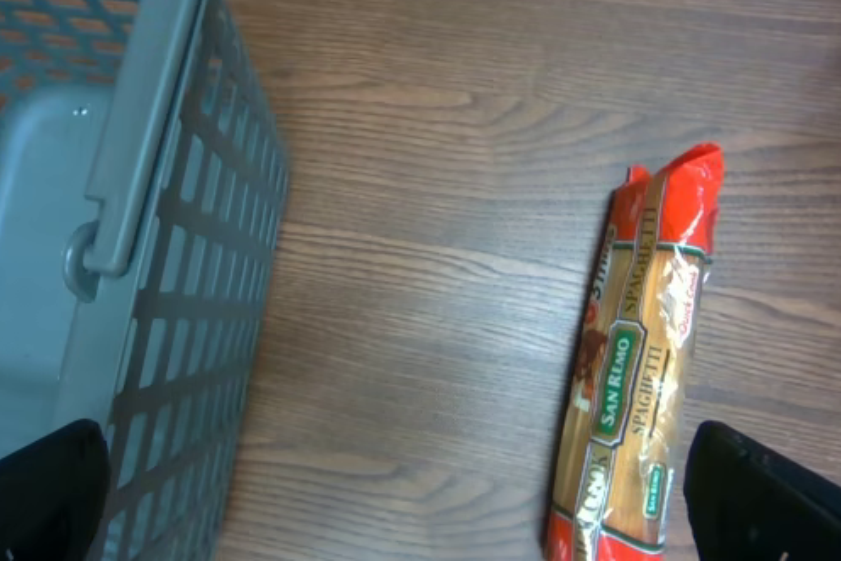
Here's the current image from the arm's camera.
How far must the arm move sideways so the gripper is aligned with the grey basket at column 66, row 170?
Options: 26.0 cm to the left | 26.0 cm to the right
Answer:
26.0 cm to the left
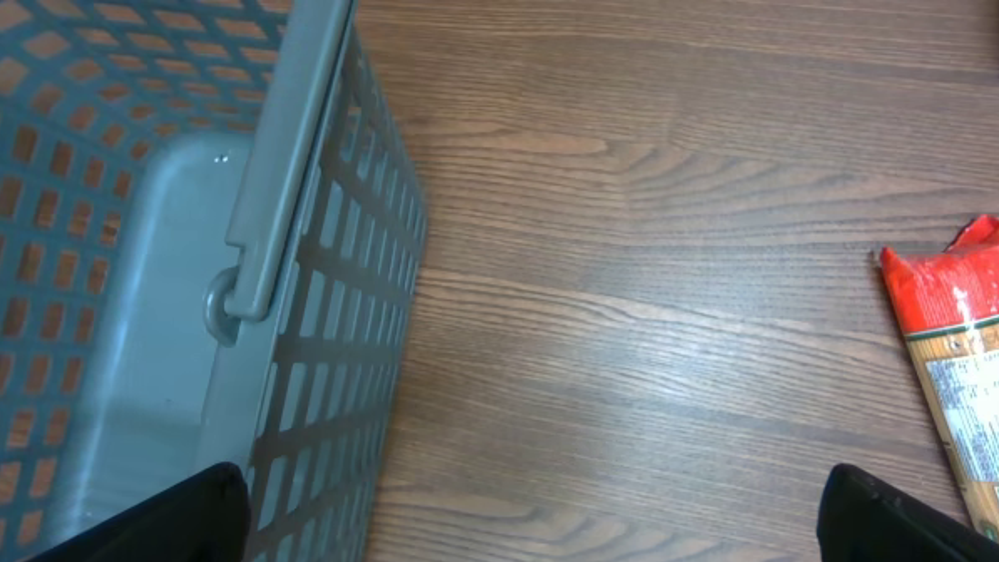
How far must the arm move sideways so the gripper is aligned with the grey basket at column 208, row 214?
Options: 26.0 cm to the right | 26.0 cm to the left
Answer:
26.0 cm to the left
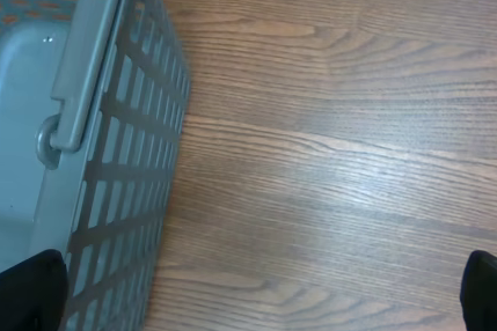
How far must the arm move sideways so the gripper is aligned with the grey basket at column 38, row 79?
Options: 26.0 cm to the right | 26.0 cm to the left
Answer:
26.0 cm to the left
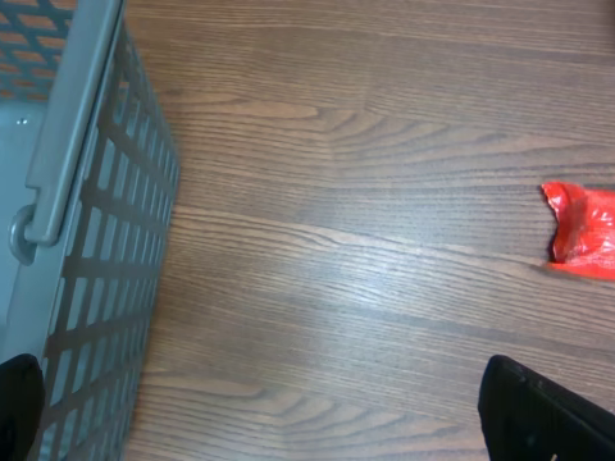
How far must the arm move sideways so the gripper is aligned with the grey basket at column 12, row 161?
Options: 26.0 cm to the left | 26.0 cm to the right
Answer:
26.0 cm to the left
